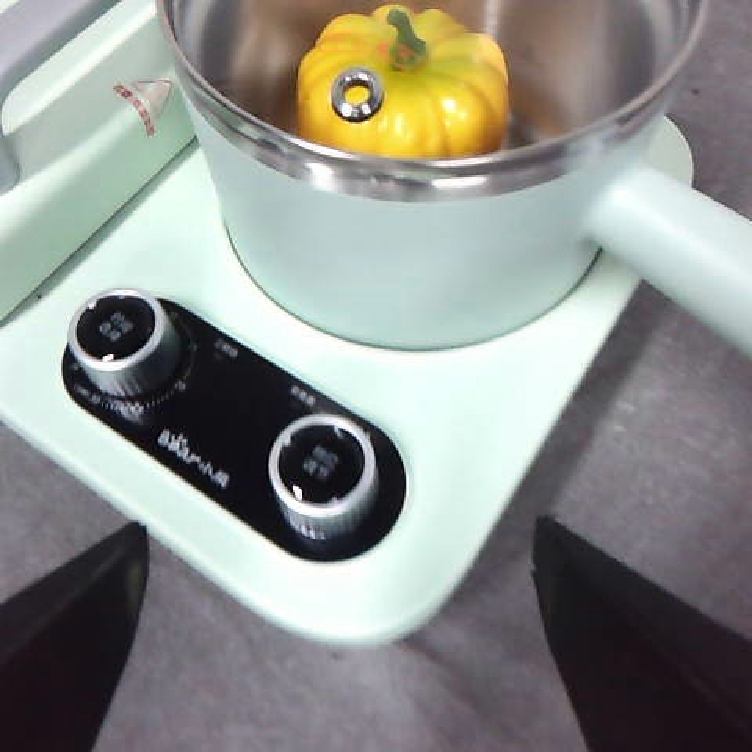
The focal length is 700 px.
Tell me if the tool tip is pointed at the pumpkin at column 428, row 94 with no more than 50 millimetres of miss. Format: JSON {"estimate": false}
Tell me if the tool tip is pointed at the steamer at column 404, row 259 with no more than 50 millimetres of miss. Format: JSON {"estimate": true}
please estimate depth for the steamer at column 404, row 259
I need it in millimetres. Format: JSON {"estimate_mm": 206}
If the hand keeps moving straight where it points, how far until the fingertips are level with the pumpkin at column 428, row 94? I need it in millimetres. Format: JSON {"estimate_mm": 157}
